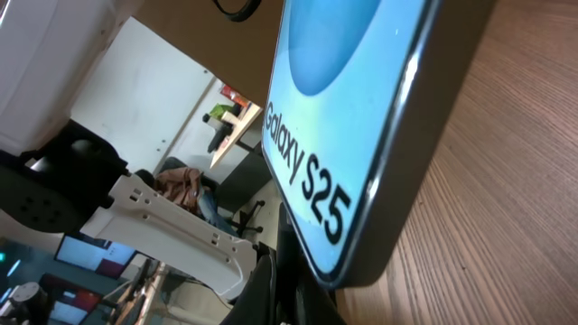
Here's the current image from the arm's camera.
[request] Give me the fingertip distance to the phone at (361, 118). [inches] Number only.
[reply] 2.7
